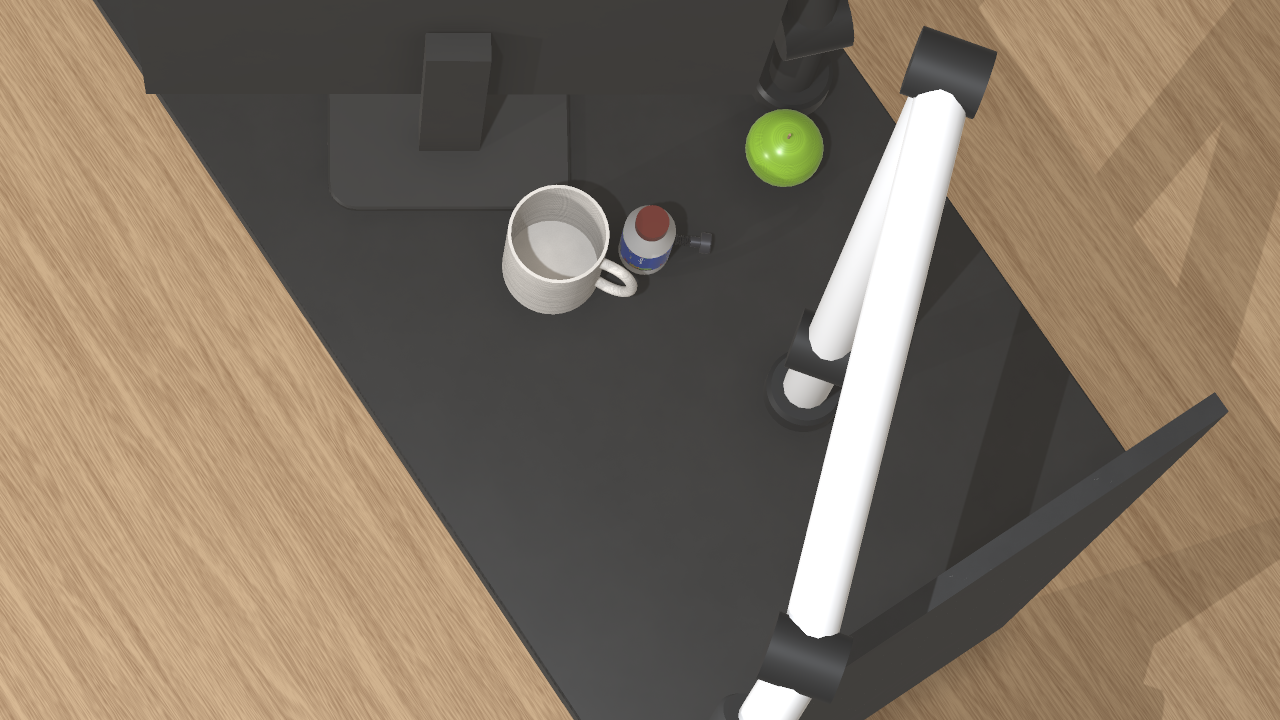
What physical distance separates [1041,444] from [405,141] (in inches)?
25.20

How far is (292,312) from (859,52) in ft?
2.367

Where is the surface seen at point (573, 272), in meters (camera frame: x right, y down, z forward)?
(-0.060, -0.079, 3.529)

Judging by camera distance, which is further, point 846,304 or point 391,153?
point 391,153

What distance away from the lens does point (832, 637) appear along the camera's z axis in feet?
9.542

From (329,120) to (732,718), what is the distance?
0.845 metres

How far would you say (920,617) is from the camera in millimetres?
3200

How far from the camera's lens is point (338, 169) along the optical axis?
352.8 centimetres

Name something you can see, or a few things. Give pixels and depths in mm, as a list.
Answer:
- bottle (647, 239): 3452 mm

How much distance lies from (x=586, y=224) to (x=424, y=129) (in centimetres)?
17.0

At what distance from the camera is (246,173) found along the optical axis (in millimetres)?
3530

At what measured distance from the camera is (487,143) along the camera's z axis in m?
3.544

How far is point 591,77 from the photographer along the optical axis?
11.221ft

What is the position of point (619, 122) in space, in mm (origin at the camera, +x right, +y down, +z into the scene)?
(-19, -218, 3569)

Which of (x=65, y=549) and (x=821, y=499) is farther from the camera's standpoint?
(x=65, y=549)

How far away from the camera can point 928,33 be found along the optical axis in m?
2.928

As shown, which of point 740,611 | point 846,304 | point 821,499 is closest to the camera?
point 821,499

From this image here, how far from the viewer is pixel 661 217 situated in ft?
11.315
